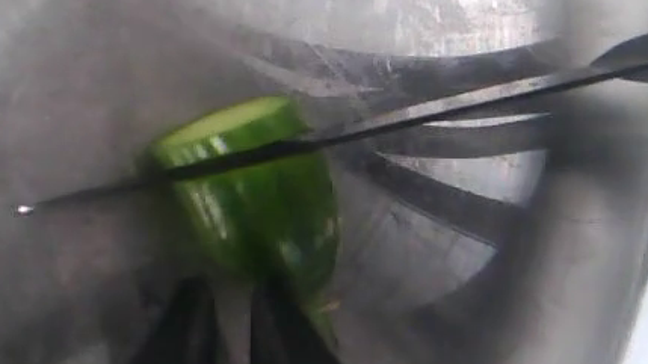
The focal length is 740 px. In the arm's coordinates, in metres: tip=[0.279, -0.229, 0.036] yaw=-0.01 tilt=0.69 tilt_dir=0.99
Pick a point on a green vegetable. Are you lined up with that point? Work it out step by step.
Green vegetable: pixel (263, 201)
Spot straight below the gripper: (211, 331)
Error right in the image ≈ 0.002 m
Error up in the image ≈ 0.020 m
Image right, in the arm's axes = (cos(yaw), sin(yaw)) = (cos(-0.01), sin(-0.01)) = (1.000, -0.010)
Image up, in the arm's axes = (-sin(yaw), cos(yaw)) = (0.010, 1.000)
Move = error right × image right + error up × image up = 0.002 × (1.000, -0.010) + 0.020 × (0.010, 1.000) = (0.002, 0.020) m
Goal = tip + move = (0.279, -0.229) + (0.002, 0.020) = (0.281, -0.209) m
Length of the move = √(0.002² + 0.020²) = 0.02010 m
Lined up (within 0.02 m)? 0.02010 ≥ 0.02, so no
